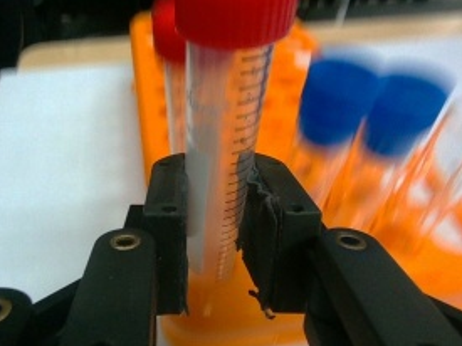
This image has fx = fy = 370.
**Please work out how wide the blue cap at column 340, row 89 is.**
Around 0.014 m across.

